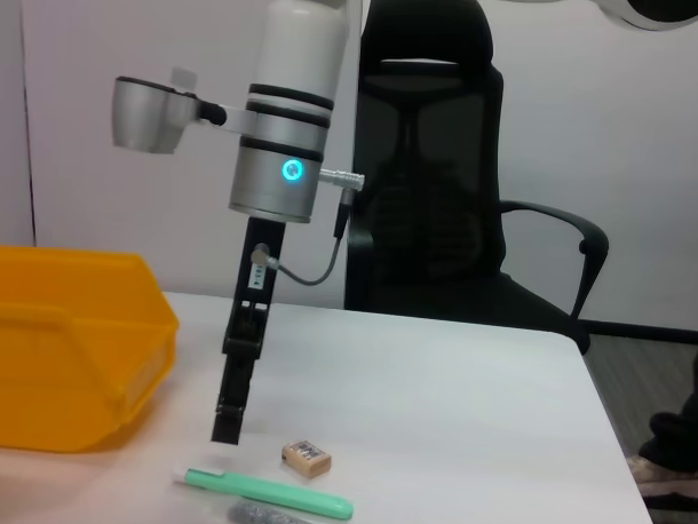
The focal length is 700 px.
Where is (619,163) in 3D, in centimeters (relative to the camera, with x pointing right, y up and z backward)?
(97.9, 35.9, -256.0)

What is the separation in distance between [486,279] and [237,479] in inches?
59.64

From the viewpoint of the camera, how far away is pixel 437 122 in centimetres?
186.1

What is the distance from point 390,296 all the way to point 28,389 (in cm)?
129.5

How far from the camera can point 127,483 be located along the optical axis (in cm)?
48.3

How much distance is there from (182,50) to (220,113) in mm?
424

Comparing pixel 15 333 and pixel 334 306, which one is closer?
pixel 15 333

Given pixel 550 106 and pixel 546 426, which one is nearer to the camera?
pixel 546 426

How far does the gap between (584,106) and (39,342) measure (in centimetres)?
236.6

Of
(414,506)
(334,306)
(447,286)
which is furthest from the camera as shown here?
(447,286)

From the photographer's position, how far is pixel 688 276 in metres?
2.687

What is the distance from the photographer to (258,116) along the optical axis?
43.9 centimetres

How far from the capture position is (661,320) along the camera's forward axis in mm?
2749

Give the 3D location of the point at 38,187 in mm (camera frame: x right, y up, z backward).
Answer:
(-389, 94, -877)

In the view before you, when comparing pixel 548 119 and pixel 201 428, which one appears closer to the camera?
pixel 201 428

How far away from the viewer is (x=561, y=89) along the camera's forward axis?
2.499 m

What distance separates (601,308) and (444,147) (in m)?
1.251

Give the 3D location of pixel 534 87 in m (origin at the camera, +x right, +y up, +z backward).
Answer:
(0.659, 0.620, -2.502)

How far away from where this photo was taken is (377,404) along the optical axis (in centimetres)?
61.4

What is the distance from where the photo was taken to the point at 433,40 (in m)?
1.818

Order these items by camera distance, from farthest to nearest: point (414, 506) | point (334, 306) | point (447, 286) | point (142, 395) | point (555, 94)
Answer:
point (555, 94) → point (447, 286) → point (334, 306) → point (142, 395) → point (414, 506)

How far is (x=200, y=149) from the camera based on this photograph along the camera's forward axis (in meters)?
0.844

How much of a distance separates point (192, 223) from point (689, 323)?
2426mm
